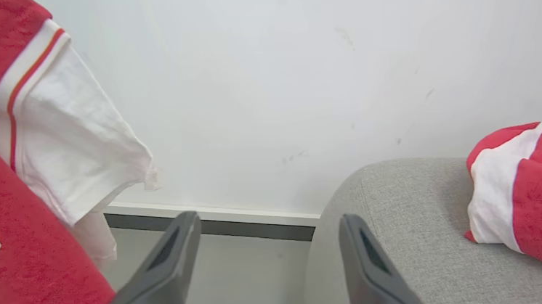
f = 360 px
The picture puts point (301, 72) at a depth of 24.5 in.
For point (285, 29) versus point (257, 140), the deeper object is point (257, 140).
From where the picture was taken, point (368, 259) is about 3.3 in away.
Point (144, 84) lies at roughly 25.4 in from the camera.
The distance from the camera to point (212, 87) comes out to 25.2 in.
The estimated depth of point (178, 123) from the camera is 26.5 in.
